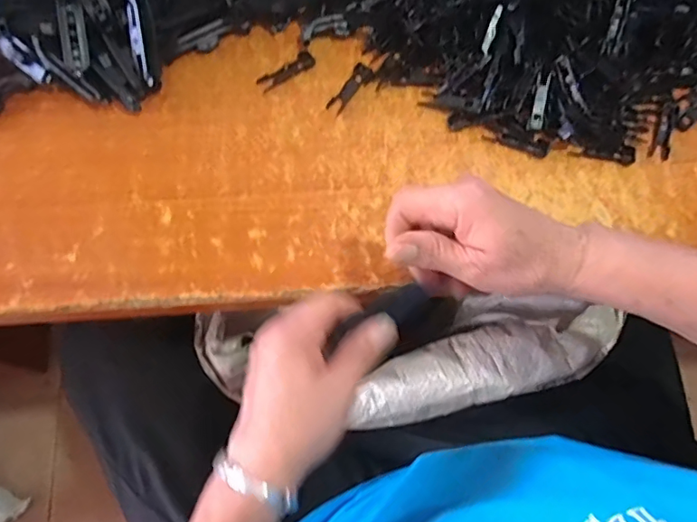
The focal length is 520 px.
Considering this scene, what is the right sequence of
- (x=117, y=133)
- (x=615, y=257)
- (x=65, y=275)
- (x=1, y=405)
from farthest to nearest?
1. (x=1, y=405)
2. (x=117, y=133)
3. (x=65, y=275)
4. (x=615, y=257)

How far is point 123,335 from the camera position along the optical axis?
1.557ft

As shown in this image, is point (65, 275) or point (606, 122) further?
point (606, 122)

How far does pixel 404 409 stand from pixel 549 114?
28.2 cm

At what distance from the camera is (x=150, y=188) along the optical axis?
0.423 m

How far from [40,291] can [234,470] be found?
0.718 feet

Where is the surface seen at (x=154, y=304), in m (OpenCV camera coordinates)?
(-0.149, 0.033, 0.394)

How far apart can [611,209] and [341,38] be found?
27.9 centimetres

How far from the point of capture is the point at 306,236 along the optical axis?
1.363ft

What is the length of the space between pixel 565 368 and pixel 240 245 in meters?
0.303

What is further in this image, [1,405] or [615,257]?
[1,405]

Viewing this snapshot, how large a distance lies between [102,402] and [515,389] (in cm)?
36.9

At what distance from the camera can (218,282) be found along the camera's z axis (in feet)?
1.310

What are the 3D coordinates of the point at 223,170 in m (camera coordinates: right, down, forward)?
(-0.104, -0.076, 0.432)

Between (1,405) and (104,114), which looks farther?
(1,405)

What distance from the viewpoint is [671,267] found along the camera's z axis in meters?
0.302

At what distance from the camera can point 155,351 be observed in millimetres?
491

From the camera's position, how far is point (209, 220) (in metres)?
0.418

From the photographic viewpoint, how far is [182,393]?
0.493 m

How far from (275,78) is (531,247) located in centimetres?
27.6

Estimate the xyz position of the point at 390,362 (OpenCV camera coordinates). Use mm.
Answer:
(39, 94, 486)

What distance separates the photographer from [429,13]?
445 millimetres

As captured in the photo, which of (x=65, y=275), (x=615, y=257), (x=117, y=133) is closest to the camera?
(x=615, y=257)
